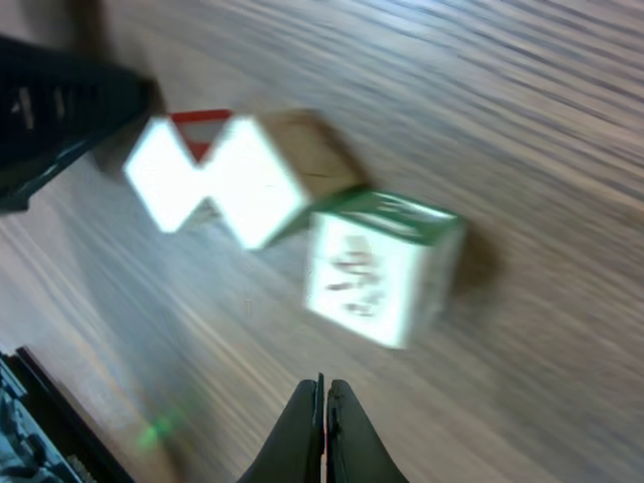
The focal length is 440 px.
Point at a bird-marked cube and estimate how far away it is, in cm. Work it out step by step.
Location: (163, 167)
Edge pixels: (158, 228), (183, 112)
Span in the image = √((183 − 158)² + (228 − 112)²) = 119 px
Physical span ≈ 4.2 cm
Depth = focal length × physical span / span in the image = 440 × 4.2 / 119 = 15.5 cm
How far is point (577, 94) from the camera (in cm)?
9.9
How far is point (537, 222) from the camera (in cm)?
11.1
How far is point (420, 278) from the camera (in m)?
0.106
